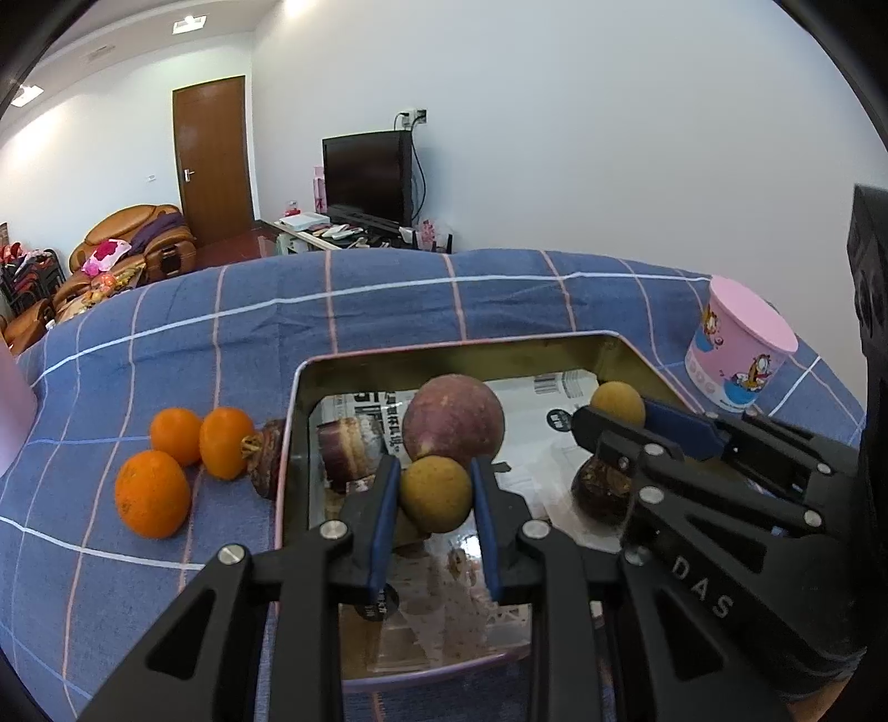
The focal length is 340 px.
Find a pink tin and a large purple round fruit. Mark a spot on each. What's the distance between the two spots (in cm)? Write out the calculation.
Pink tin: at (726, 369), depth ≈ 20.0 cm
Large purple round fruit: at (454, 417), depth ≈ 14.1 cm
Gap in the image plane ≈ 22.9 cm
Depth gap = 20.0 − 14.1 = 5.9 cm
Straight-line distance = √(gap in the image plane² + depth gap²) = √(22.9² + 5.9²) = 23.6 cm
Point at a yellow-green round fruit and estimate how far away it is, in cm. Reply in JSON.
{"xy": [436, 487], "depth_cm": 10.3}
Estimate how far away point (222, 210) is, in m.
3.014
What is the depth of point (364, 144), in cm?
130.1
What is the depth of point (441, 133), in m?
1.158
